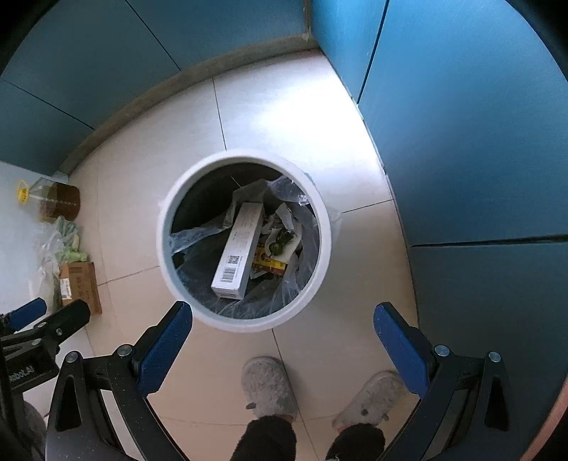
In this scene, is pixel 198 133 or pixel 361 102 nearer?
pixel 361 102

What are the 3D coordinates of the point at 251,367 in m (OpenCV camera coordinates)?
(-0.081, 0.333, 0.498)

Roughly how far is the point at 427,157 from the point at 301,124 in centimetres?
36.1

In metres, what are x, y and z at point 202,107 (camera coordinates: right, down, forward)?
(-0.253, -0.415, 0.558)

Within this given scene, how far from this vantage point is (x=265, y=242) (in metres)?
0.390

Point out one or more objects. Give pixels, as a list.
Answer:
- trash bin (328, 227)
- long white box (237, 255)

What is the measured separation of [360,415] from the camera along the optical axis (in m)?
0.455

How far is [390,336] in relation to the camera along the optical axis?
87 mm

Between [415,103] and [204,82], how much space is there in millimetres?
664

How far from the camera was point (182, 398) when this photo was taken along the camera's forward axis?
21.23 inches

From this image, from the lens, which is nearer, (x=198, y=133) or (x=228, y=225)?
(x=228, y=225)

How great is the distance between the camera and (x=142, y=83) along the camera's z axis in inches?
17.62

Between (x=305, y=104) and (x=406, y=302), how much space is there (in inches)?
23.34

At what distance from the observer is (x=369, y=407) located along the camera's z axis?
0.457 metres

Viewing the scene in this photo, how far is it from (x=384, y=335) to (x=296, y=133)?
1.751 feet

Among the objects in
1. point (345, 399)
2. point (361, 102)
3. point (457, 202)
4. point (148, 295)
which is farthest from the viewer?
point (148, 295)

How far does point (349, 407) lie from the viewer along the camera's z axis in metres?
0.478

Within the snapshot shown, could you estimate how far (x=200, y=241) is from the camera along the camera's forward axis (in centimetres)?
34.1
